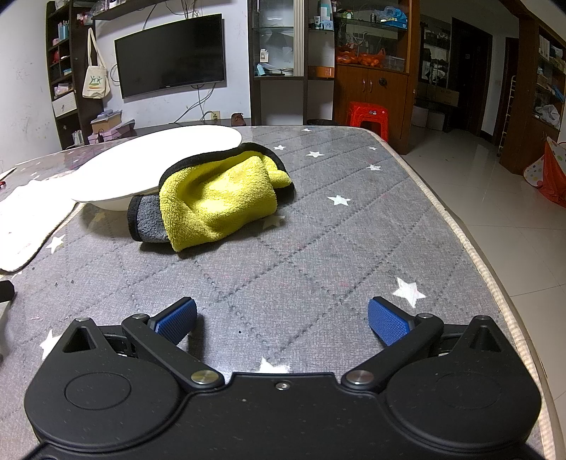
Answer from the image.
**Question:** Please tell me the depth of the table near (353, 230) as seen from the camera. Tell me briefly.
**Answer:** Estimated at 22.2 cm.

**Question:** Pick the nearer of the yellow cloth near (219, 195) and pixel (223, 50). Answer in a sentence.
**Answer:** The yellow cloth near (219, 195) is the nearer one.

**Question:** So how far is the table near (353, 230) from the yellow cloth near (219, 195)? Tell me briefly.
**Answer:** About 11.6 cm.

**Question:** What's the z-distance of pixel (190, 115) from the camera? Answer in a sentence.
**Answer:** I'd estimate 214.3 cm.

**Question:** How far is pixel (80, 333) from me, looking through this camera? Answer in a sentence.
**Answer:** That's 6.5 cm.

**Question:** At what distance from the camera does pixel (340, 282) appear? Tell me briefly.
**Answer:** 17.4 cm from the camera.

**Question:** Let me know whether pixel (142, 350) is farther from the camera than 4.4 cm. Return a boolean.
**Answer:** True

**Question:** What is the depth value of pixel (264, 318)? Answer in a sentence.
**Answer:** The depth is 15.1 cm.

